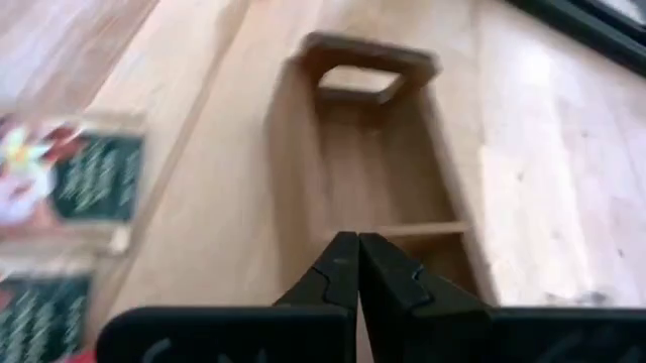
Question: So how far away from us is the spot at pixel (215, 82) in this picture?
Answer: ~7.4 in

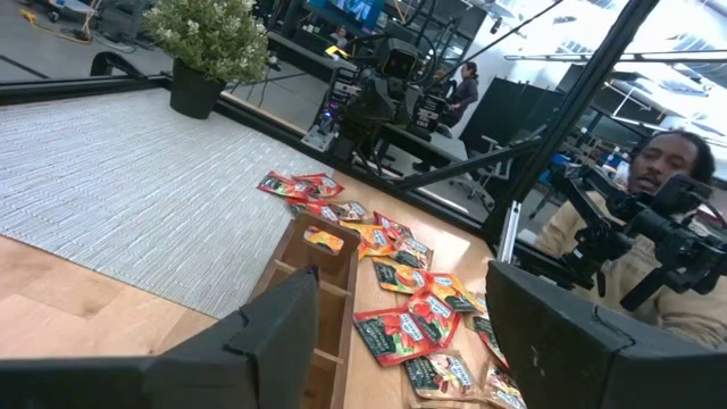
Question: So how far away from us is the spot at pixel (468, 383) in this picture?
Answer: ~13.6 in

